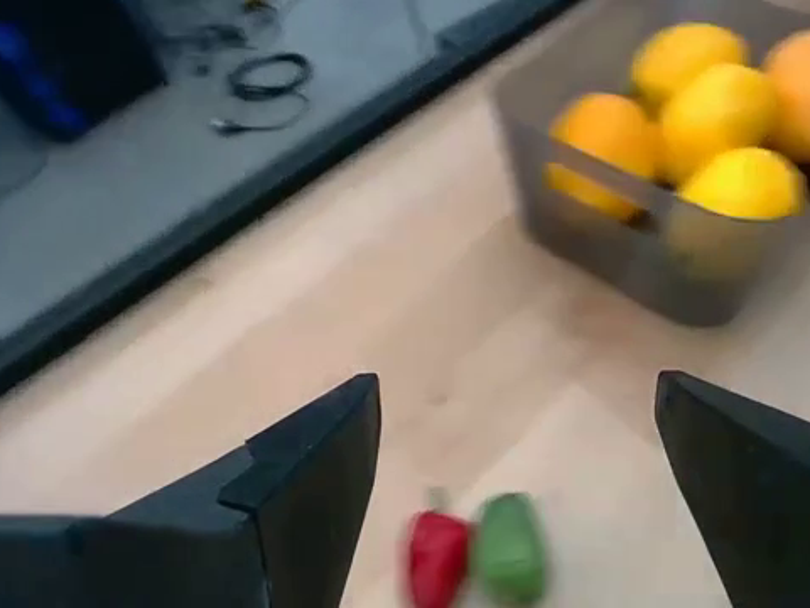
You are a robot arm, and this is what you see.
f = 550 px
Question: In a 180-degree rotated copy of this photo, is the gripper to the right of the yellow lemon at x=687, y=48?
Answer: yes

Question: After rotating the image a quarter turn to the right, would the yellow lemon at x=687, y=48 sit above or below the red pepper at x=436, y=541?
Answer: below

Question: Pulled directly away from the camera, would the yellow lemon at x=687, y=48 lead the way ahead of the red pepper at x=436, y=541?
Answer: yes

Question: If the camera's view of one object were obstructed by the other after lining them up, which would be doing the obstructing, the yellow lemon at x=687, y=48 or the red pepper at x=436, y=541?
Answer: the red pepper

